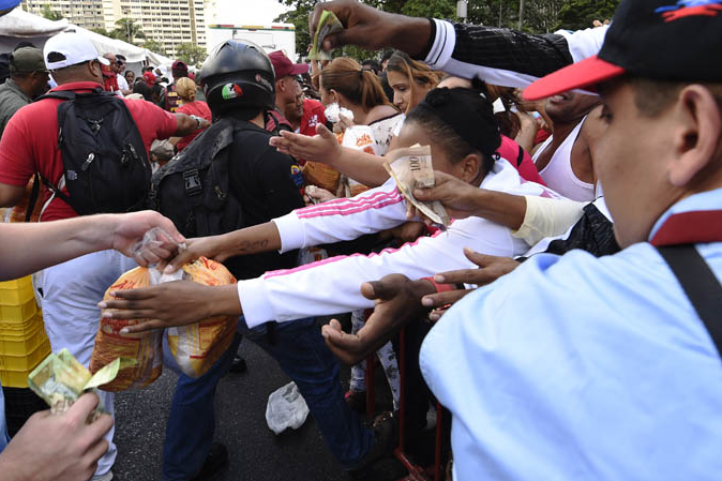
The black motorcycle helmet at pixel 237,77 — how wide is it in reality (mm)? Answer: I'd put it at 257 mm.
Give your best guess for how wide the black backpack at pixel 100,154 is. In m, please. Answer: Something like 0.354 m.
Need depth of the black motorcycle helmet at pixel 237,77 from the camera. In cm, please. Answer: About 209.8 cm.
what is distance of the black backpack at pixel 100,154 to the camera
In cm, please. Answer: The camera is 212.7 cm from the black backpack at pixel 100,154.
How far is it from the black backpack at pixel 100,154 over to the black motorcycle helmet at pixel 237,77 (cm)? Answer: They're about 52.5 cm apart.
